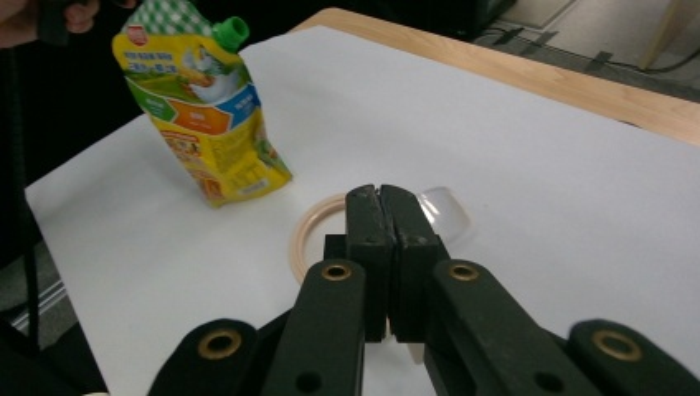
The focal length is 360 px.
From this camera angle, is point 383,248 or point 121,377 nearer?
point 383,248

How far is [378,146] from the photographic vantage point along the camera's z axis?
409 mm

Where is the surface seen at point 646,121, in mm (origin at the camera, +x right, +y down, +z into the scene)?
(319, -82, 382)

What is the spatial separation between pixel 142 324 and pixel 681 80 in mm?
1791

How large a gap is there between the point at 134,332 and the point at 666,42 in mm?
1914

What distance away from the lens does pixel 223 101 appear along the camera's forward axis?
29.6 cm

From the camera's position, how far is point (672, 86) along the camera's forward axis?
129.0 cm

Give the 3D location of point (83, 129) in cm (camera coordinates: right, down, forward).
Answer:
(-71.0, -18.2, 95.0)

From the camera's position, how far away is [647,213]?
29.6cm

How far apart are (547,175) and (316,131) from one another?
0.856ft

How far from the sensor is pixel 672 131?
14.44 inches

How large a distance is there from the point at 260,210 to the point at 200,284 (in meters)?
0.09

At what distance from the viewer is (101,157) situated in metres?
0.50

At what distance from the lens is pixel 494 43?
1.67 metres

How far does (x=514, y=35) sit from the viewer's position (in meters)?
1.68

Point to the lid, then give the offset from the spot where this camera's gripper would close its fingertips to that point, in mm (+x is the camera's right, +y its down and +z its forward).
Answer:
[446, 207], offset (83, 2, 228)

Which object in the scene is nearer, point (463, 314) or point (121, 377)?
point (463, 314)

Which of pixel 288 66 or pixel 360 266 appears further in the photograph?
pixel 288 66
